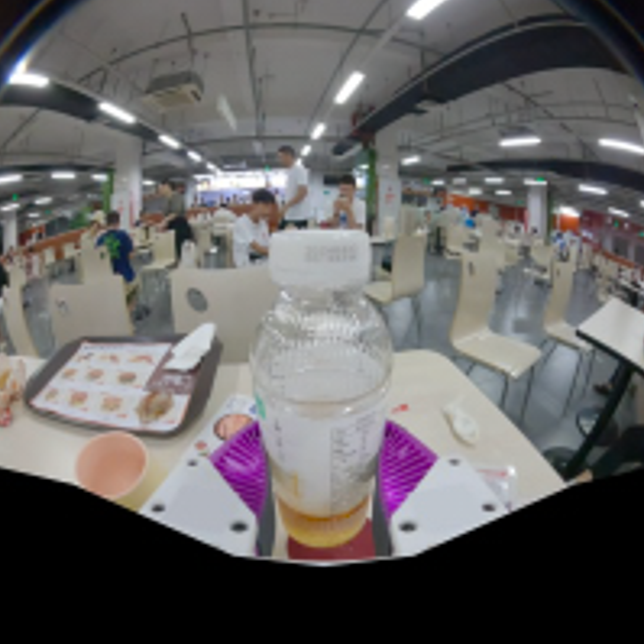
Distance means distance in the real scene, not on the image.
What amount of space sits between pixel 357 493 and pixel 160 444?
0.303 meters

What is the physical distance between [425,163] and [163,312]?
306.36 inches

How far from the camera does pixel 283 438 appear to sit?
0.098 meters

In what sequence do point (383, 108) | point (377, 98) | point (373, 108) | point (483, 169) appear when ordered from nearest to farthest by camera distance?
point (383, 108)
point (377, 98)
point (373, 108)
point (483, 169)

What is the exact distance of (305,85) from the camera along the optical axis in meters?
4.077

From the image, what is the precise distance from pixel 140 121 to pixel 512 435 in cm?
573.8

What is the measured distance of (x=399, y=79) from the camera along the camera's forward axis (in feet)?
11.831

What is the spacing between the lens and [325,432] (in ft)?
0.303

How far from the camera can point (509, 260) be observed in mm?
3230

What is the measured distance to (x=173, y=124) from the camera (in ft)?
15.474

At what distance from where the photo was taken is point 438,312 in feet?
9.744

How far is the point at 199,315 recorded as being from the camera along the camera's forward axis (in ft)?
2.297

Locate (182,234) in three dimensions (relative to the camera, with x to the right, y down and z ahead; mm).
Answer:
(-1775, -1094, 3169)

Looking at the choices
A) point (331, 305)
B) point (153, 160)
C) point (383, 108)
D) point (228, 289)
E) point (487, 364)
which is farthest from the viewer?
point (153, 160)

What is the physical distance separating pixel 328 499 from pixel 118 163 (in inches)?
321.13

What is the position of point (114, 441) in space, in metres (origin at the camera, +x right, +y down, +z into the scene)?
(-0.198, 0.117, 0.195)

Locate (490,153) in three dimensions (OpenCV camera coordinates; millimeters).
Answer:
(4662, -4587, 5698)

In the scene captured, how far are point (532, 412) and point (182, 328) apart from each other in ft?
6.255

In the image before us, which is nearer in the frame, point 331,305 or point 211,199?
point 331,305

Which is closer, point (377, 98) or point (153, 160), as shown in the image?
point (377, 98)

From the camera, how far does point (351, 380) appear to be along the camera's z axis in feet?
0.292

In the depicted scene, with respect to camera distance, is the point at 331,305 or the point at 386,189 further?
the point at 386,189

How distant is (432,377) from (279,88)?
6.110 meters
